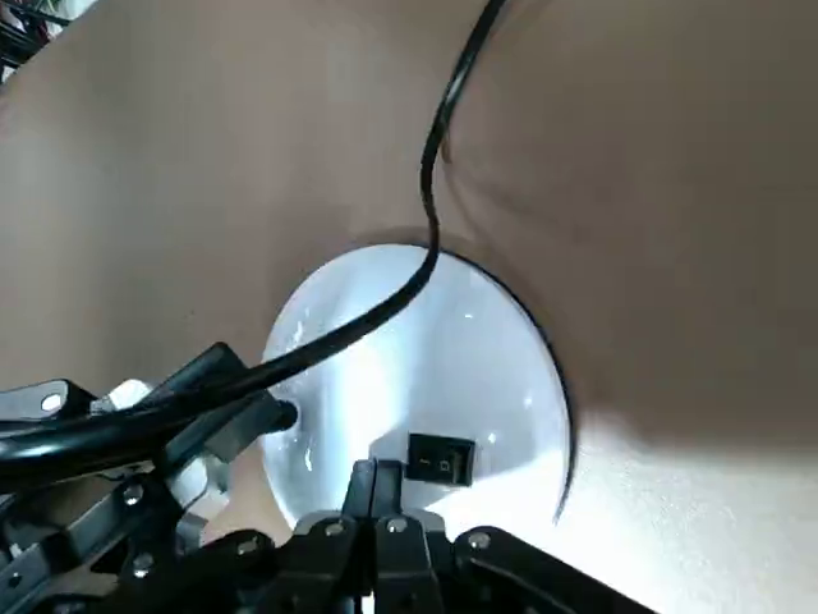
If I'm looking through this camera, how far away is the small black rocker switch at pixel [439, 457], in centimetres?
Around 17.8 centimetres.

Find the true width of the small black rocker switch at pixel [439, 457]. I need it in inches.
Close to 1.0 inches.

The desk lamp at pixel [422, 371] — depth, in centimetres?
18.4 centimetres or so.

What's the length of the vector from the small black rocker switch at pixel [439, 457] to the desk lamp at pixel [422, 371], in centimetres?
Approximately 3.1 centimetres.

